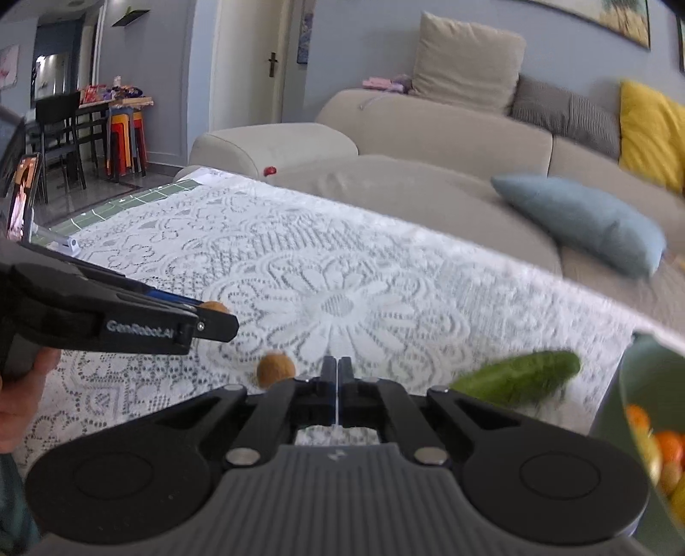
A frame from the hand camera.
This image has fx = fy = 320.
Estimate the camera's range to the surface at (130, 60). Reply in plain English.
From where the picture was taken, the surface at (130, 60) is about 1.880 meters away.
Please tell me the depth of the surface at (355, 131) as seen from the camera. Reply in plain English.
The estimated depth of the surface at (355, 131) from the camera is 1.225 meters.
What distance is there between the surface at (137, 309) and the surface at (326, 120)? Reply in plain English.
Taking depth into account, the surface at (137, 309) and the surface at (326, 120) are 1.389 meters apart.
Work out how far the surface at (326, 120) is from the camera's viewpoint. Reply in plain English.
The range from the camera to the surface at (326, 120) is 1.274 meters.
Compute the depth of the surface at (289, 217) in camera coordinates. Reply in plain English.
The z-distance from the camera to the surface at (289, 217) is 0.495 meters.
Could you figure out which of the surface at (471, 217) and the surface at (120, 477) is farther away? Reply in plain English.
Given the surface at (471, 217) and the surface at (120, 477), the farther one from the lens is the surface at (471, 217).
